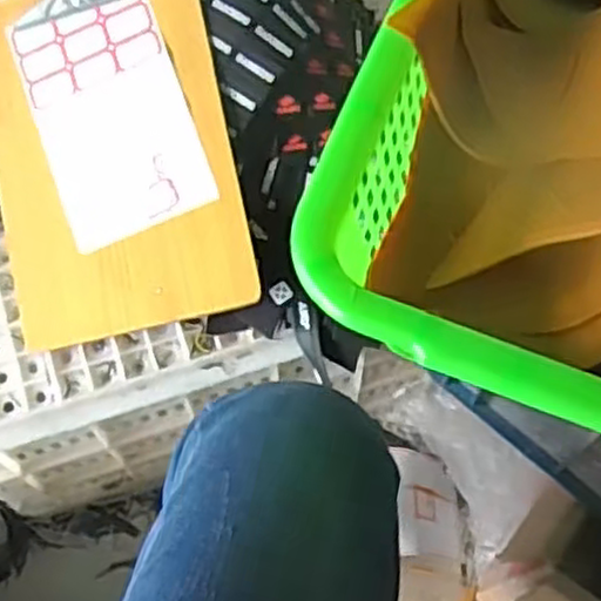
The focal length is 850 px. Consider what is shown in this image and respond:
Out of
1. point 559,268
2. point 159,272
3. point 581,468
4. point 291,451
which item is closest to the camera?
point 559,268

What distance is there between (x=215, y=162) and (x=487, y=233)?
0.331 meters

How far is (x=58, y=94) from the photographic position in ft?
2.305

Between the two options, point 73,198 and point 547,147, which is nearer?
point 547,147

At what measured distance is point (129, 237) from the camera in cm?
67.3

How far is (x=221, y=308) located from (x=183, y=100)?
0.164m

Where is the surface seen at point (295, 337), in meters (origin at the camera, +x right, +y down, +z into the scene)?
(-0.005, 0.031, 0.686)

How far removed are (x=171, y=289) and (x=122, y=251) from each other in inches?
1.99

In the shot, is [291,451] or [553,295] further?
[291,451]

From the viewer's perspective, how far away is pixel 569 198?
372 millimetres

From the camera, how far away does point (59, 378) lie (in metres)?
0.676

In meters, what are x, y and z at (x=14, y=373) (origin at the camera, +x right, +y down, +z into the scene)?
(-0.232, 0.061, 0.685)

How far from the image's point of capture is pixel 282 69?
0.696 m

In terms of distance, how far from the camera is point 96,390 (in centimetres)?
67.0

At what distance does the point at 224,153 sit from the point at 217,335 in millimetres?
143

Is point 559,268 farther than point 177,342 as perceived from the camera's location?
No

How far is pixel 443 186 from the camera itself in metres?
0.405

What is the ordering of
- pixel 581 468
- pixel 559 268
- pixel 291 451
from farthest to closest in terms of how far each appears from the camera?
1. pixel 581 468
2. pixel 291 451
3. pixel 559 268

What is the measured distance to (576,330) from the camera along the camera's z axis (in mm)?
382

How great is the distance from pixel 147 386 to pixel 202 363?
0.048 m

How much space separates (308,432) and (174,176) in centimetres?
29.4

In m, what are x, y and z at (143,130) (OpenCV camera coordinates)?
(-0.123, -0.130, 0.683)

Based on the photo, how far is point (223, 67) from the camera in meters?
0.690
